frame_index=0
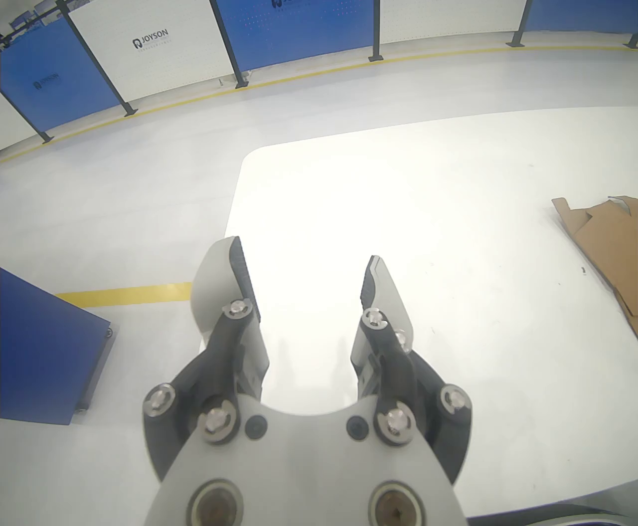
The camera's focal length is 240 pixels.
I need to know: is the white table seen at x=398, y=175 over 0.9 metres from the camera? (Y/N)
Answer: N
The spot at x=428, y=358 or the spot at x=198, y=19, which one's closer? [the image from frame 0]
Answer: the spot at x=428, y=358
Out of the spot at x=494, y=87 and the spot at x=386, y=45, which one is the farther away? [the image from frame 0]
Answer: the spot at x=386, y=45
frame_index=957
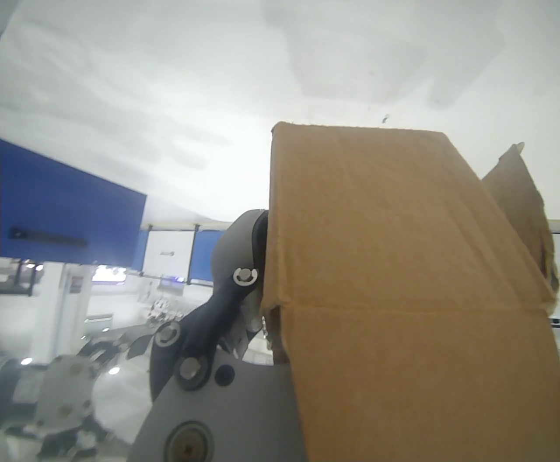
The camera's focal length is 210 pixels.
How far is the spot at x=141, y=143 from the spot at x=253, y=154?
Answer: 0.16 metres
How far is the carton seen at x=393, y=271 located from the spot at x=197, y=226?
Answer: 4.33 metres
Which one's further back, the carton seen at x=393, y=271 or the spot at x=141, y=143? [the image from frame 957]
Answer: the spot at x=141, y=143
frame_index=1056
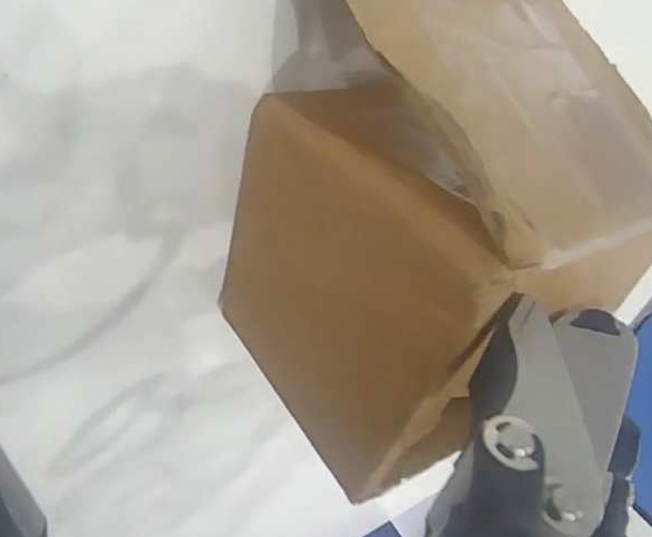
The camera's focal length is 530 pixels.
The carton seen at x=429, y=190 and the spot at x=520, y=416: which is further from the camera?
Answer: the carton seen at x=429, y=190
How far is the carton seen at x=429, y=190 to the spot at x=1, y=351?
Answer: 0.13 metres
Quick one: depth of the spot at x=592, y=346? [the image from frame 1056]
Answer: 0.15 metres
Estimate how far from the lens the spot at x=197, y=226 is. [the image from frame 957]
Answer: 4.13 metres
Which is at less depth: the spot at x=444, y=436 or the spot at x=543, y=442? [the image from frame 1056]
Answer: the spot at x=543, y=442
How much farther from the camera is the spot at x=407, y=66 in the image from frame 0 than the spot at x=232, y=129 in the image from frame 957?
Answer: 1.94 metres
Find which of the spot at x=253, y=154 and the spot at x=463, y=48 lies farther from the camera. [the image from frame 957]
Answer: the spot at x=253, y=154
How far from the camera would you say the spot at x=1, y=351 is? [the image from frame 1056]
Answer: 0.14 metres
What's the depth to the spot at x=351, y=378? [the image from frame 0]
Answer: 0.25 metres
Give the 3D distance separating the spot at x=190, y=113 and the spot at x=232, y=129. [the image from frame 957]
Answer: 0.05 metres
